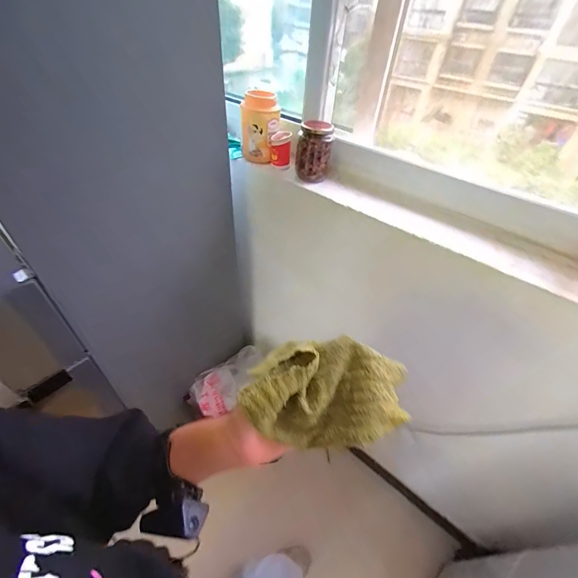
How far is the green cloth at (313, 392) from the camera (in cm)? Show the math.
Opposite edges: (237, 397), (404, 377)
Actual size ≈ 15.9 cm
Apparent size = √((404 - 237)² + (397 - 377)²) = 168 px
Focal length ≈ 300 px
Distance = focal length × actual size / apparent size = 300 × 15.9 / 168 = 28.4 cm
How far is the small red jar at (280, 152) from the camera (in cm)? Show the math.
Opposite edges: (281, 130), (279, 168)
Actual size ≈ 10.4 cm
Apparent size = √((281 - 279)² + (168 - 130)²) = 38 px
Distance = focal length × actual size / apparent size = 300 × 10.4 / 38 = 82.1 cm
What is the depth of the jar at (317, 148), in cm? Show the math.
Opposite edges: (319, 120), (306, 183)
Actual size ≈ 16.5 cm
Apparent size = √((319 - 306)² + (183 - 120)²) = 64 px
Distance = focal length × actual size / apparent size = 300 × 16.5 / 64 = 77.3 cm
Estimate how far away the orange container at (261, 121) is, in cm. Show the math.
Opposite edges: (260, 89), (260, 164)
Actual size ≈ 19.9 cm
Apparent size = 164 - 89 = 75 px
Distance = focal length × actual size / apparent size = 300 × 19.9 / 75 = 79.6 cm
